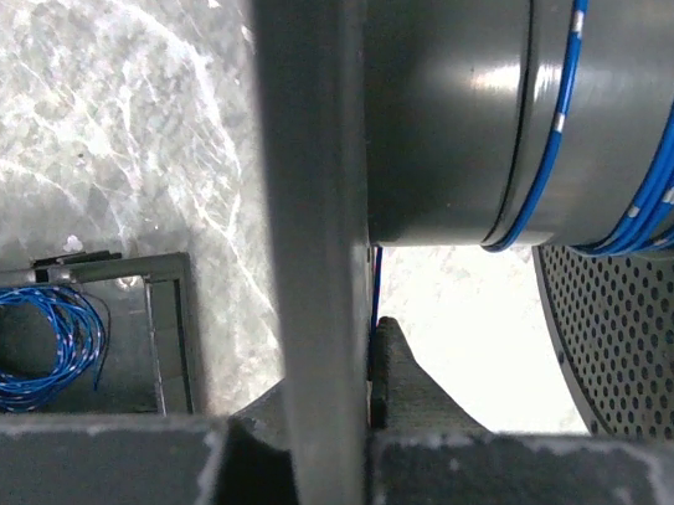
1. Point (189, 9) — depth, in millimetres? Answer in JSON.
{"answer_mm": 347}
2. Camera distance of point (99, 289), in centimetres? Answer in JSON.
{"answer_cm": 37.2}
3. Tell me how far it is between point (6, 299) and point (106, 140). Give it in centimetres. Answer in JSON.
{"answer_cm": 12.2}
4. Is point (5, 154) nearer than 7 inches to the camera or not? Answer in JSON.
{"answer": false}
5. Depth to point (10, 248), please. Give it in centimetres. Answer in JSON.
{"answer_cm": 37.8}
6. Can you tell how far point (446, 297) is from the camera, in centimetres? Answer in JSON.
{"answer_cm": 35.1}
